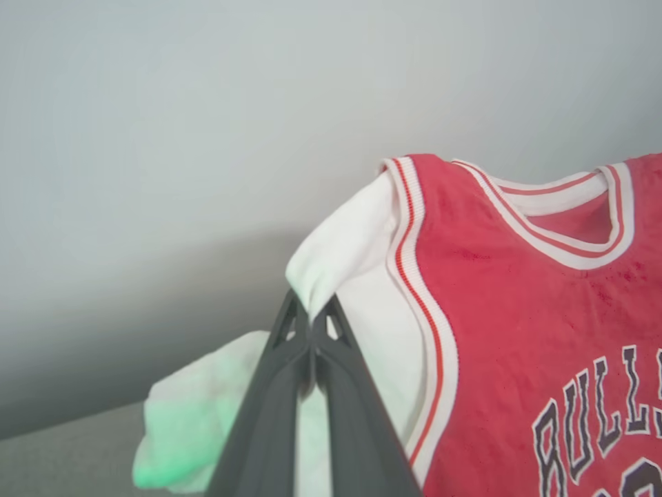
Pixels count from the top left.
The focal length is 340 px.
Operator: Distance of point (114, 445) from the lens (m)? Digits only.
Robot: 0.182
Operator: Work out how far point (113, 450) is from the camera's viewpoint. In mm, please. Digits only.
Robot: 180
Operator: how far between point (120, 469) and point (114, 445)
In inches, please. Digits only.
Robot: 0.5
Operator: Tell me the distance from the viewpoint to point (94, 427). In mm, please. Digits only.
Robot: 183
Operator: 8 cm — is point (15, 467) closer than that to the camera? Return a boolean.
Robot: False
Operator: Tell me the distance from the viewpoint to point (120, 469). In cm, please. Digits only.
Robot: 17.7
